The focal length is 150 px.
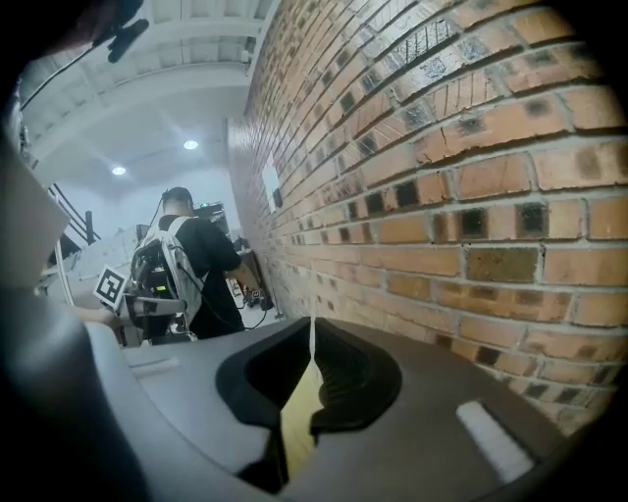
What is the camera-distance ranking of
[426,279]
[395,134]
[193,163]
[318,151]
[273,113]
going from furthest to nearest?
[193,163]
[273,113]
[318,151]
[426,279]
[395,134]

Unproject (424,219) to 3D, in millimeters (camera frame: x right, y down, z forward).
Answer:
(186, -47, 216)

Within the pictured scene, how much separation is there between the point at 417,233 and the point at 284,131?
0.64 metres

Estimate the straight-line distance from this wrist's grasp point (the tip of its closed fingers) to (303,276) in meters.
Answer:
0.70

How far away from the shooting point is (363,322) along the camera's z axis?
44.1 centimetres

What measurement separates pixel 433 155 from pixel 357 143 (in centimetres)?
16.6

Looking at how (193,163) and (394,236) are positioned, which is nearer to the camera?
(394,236)

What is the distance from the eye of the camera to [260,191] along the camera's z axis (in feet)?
3.73

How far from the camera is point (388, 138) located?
221mm

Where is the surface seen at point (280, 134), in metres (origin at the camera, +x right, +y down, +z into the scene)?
(-0.158, -0.514, 0.575)

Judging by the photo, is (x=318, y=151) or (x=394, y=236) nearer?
(x=394, y=236)

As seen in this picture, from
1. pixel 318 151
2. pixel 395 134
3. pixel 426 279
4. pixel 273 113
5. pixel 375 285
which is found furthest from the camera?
pixel 273 113

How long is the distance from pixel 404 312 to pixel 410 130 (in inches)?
14.36

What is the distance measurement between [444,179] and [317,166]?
34.9cm

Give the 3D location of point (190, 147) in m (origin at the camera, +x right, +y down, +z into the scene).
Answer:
(-4.094, -3.290, 3.486)

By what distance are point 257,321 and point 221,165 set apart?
5115mm

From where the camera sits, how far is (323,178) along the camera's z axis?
0.42 metres

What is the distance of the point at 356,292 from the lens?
1.429 ft

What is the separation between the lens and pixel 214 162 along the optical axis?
13.524ft

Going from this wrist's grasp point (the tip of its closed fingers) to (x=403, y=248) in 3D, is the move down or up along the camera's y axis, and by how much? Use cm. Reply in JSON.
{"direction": "up", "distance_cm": 5.0}

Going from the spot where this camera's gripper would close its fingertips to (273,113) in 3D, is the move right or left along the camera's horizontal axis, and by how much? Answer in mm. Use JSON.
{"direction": "left", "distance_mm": 199}

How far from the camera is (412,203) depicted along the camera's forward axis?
0.23 metres

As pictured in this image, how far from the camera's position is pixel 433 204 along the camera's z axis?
0.646ft

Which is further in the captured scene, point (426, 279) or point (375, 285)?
point (375, 285)

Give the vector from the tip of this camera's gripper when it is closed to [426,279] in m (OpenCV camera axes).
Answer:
(0.217, 0.009, 0.131)

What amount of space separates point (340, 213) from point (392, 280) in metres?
0.22

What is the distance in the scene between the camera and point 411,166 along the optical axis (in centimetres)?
20.6
